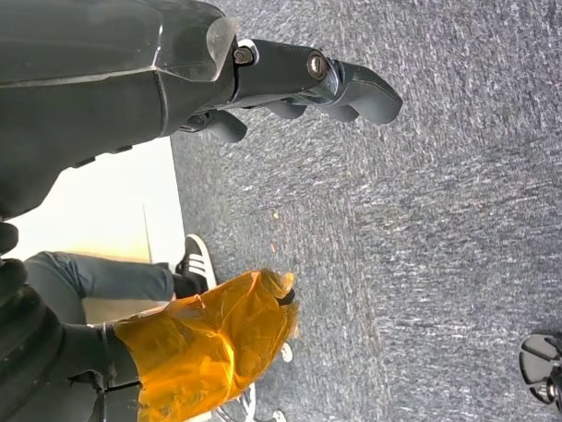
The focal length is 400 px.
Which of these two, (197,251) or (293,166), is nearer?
(293,166)

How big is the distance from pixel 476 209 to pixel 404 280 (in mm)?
167

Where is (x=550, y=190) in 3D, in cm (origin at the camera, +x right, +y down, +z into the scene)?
(32.2, -2.4, 46.8)

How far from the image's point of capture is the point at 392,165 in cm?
64.2

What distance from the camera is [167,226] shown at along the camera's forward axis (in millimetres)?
1296

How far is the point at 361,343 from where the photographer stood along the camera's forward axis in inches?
28.69

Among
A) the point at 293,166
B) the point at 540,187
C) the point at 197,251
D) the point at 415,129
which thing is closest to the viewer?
the point at 540,187

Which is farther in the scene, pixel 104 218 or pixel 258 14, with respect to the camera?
pixel 104 218

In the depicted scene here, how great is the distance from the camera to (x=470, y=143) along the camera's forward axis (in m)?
0.539

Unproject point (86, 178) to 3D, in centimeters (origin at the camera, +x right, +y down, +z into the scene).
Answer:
(-56.2, -9.3, 116.4)

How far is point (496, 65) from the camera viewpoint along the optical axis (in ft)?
1.653

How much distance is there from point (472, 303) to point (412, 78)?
341 mm

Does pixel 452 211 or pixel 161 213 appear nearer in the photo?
pixel 452 211

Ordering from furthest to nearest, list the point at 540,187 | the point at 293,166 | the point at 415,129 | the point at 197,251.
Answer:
the point at 197,251 > the point at 293,166 > the point at 415,129 > the point at 540,187

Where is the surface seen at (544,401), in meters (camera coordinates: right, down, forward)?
(0.329, 0.237, 0.484)

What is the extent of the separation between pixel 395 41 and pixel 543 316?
442 mm

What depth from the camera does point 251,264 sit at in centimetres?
98.4

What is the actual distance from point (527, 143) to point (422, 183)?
0.507ft

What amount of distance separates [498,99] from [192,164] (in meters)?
0.862

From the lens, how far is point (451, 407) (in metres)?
0.597

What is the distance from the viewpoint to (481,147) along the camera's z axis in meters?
0.527

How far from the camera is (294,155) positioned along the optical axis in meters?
0.825

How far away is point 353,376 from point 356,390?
26 mm
